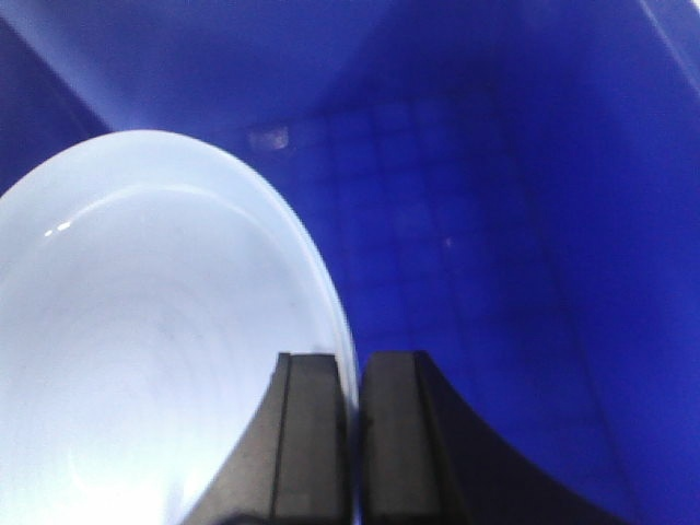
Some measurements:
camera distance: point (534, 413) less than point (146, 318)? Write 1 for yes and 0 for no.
0

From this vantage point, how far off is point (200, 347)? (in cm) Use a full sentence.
The scene depth at point (200, 347) is 15.0 centimetres.

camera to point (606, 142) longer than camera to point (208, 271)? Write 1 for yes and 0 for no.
1

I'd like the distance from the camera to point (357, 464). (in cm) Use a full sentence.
The z-distance from the camera to point (357, 464) is 9.1 centimetres.

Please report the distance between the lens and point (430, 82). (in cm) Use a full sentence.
From the viewpoint of this photo, point (430, 82) is 37.1 centimetres away.

